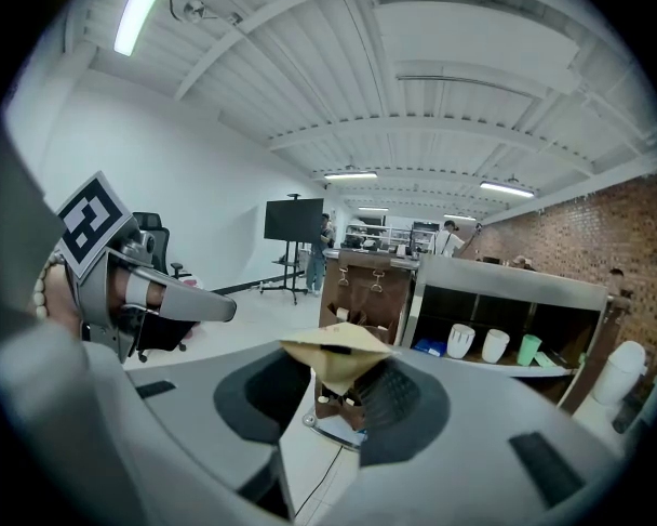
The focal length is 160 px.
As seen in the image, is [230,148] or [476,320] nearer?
[476,320]

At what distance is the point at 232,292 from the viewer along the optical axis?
101.09 inches

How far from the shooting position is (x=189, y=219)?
5.887 feet

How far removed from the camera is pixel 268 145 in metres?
2.627

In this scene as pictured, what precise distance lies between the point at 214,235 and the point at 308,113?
227.8cm

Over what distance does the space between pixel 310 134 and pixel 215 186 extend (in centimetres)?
170.2

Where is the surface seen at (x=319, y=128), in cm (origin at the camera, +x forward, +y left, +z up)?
(212.1, 15.7, 212.9)

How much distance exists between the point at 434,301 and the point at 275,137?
11.418 feet

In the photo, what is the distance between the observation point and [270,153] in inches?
108.70

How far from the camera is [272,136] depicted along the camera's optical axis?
2.482m

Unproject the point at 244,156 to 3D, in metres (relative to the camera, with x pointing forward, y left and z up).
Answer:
(2.321, 1.456, 1.824)

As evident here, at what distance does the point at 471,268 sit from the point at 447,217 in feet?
15.392

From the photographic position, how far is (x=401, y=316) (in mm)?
435

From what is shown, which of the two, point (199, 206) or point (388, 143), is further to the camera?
point (388, 143)

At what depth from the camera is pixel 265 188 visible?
284.6 cm

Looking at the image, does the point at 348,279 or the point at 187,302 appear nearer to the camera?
the point at 187,302

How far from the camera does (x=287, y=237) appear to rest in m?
2.623
